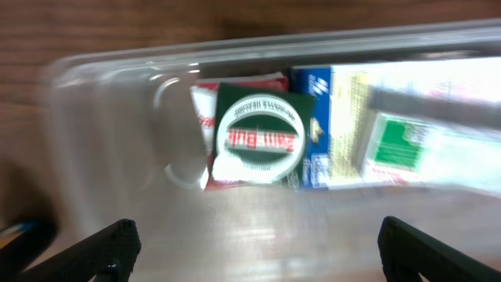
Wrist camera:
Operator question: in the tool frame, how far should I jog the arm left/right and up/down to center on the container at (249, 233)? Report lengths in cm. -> left by 0.3 / down by 12.7
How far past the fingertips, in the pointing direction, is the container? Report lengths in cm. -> 12.1
